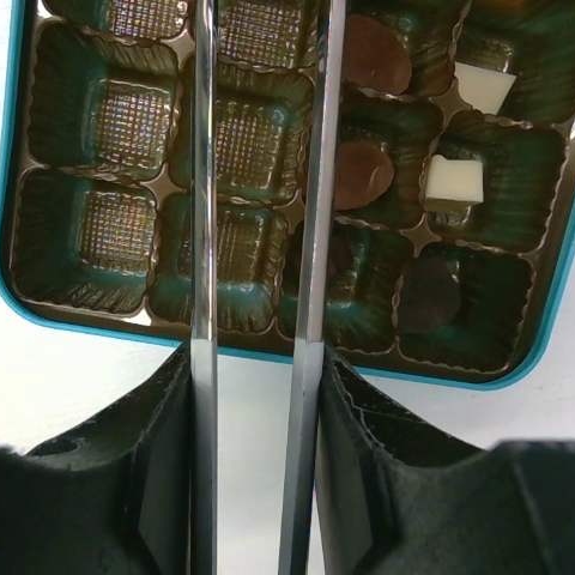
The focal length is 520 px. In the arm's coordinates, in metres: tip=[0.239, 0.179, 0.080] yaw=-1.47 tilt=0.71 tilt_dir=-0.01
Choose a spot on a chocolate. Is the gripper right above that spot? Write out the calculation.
Chocolate: at (364, 170)
Spot straight below the gripper: (250, 327)
Offset right in the image ≈ 0.043 m
Offset up in the image ≈ 0.051 m
Image right, in the arm's axes = (cos(yaw), sin(yaw)) = (cos(-1.47), sin(-1.47)) = (0.101, -0.995)
Image up, in the arm's axes = (-sin(yaw), cos(yaw)) = (0.995, 0.101)
Move = offset right × image right + offset up × image up = 0.043 × (0.101, -0.995) + 0.051 × (0.995, 0.101) = (0.055, -0.038) m
Target = tip + move = (0.239, 0.179) + (0.055, -0.038) = (0.294, 0.141) m
Length of the move = √(0.055² + (-0.038)²) = 0.067 m
Lined up (within 0.02 m)? 0.067 ≥ 0.02, so no
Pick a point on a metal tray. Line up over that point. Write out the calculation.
Metal tray: at (94, 198)
Spot straight below the gripper: (250, 327)
Offset right in the image ≈ -0.058 m
Offset up in the image ≈ 0.042 m
Image right, in the arm's axes = (cos(yaw), sin(yaw)) = (cos(-1.47), sin(-1.47)) = (0.101, -0.995)
Image up, in the arm's axes = (-sin(yaw), cos(yaw)) = (0.995, 0.101)
Move = offset right × image right + offset up × image up = -0.058 × (0.101, -0.995) + 0.042 × (0.995, 0.101) = (0.036, 0.062) m
Target = tip + move = (0.239, 0.179) + (0.036, 0.062) = (0.275, 0.241) m
Length of the move = √(0.036² + 0.062²) = 0.072 m
Lined up to begin with (within 0.02 m)? 0.072 ≥ 0.02, so no
